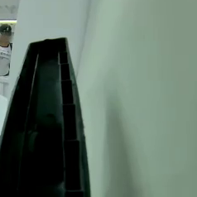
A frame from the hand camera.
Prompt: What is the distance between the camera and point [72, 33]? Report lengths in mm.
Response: That's 349 mm.

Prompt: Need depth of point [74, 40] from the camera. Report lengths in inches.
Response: Close to 13.9 in.

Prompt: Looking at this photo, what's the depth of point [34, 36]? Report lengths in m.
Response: Estimated at 0.322 m.

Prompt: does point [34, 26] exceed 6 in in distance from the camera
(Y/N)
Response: Y.

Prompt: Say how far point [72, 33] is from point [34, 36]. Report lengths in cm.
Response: I'd say 10.5 cm.

